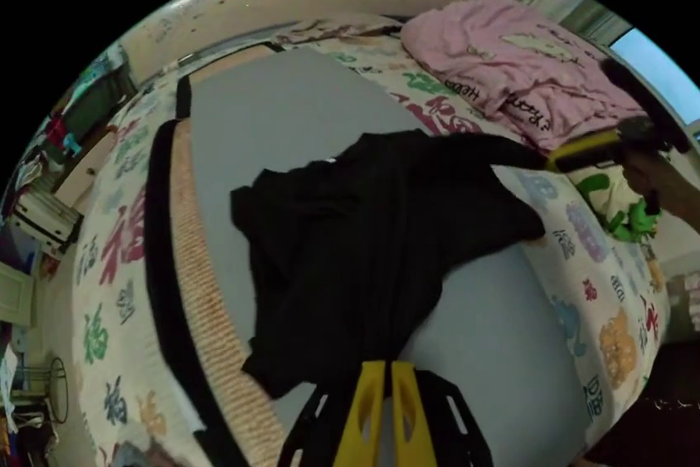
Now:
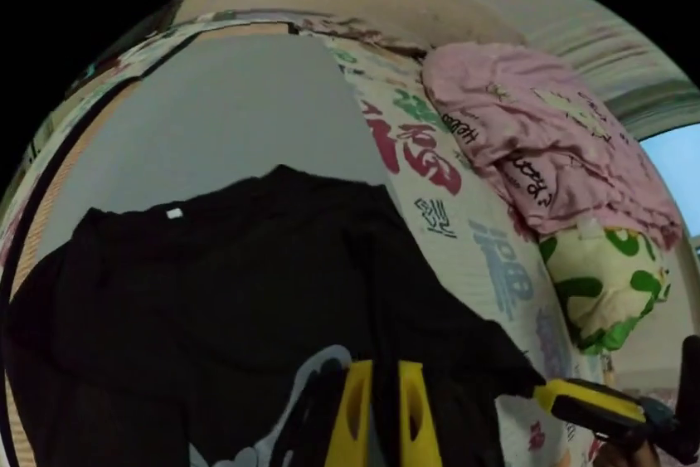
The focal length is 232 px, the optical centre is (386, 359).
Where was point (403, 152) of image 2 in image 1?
[440, 123]
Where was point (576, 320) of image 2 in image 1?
[600, 209]
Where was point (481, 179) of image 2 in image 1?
[494, 124]
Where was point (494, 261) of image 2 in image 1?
[523, 177]
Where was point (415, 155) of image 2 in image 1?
[448, 123]
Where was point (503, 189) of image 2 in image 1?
[513, 125]
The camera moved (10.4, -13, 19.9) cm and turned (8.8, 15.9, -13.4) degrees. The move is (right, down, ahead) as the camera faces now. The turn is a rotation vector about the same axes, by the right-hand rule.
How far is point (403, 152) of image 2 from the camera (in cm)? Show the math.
In image 1: (440, 123)
Lens distortion: too large to triangulate
Estimated depth ~ 29.7 cm
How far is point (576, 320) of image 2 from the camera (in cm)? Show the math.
In image 1: (600, 209)
Lens distortion: too large to triangulate
Estimated depth ~ 48.4 cm
